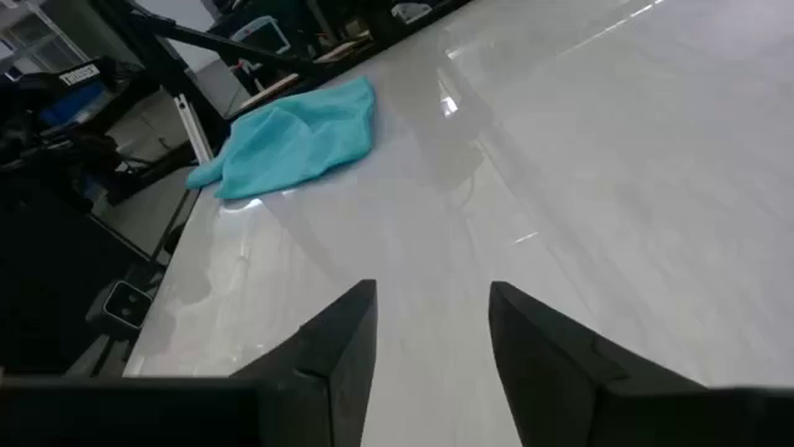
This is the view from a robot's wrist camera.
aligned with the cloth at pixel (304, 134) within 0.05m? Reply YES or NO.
NO.
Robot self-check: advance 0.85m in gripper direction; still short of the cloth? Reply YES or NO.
NO.
